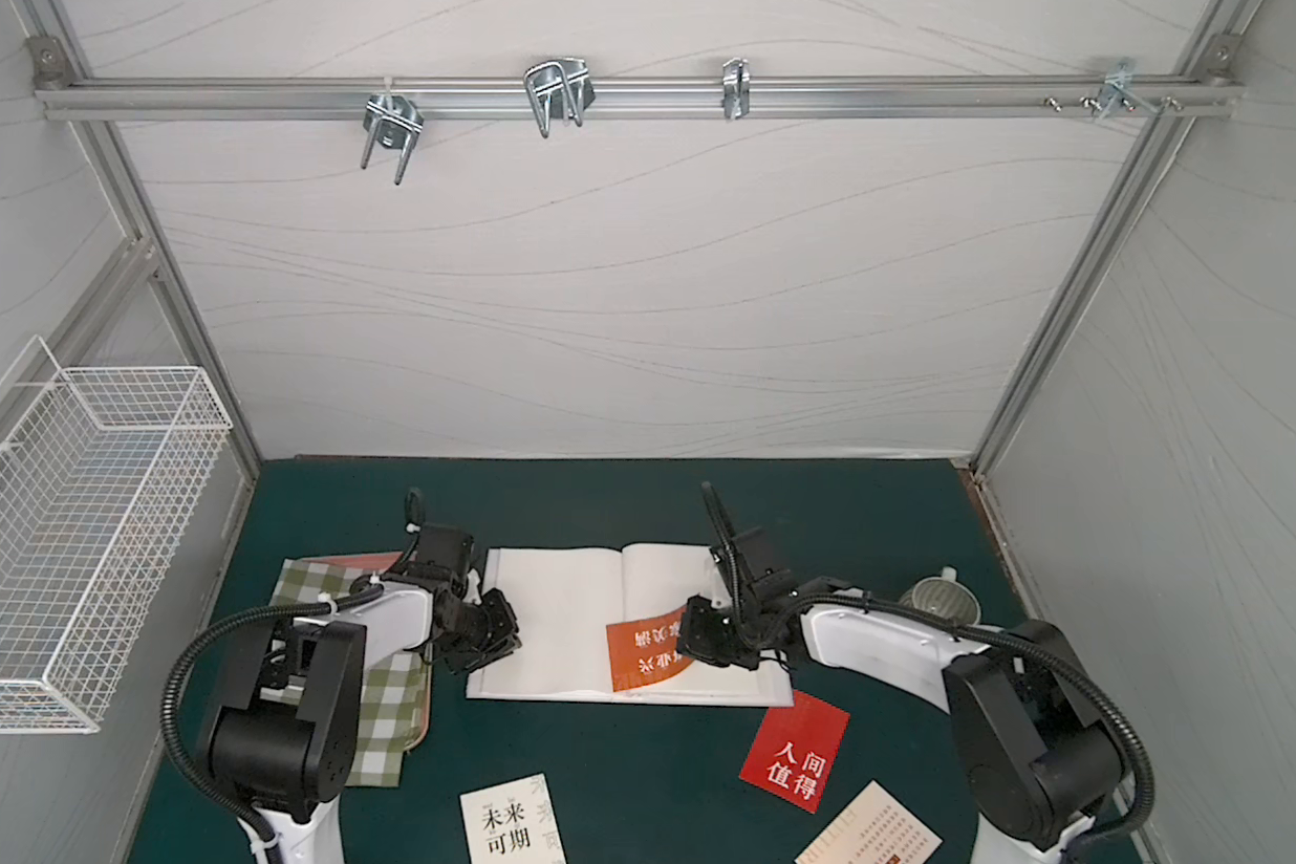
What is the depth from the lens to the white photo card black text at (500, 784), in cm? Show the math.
Edge pixels: (458, 796), (543, 773)
Real span ≈ 10.1 cm
Span in the image = sqrt((543 - 458)^2 + (796 - 773)^2) = 88 px
Focal length ≈ 770 px
Distance from the camera = focal length * real span / span in the image = 770 * 10.1 / 88 = 88.4 cm
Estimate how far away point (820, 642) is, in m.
0.69
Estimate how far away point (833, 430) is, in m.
1.23
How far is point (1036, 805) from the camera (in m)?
0.50
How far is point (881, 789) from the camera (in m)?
0.90
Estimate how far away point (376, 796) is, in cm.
89.8
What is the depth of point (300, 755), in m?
0.52
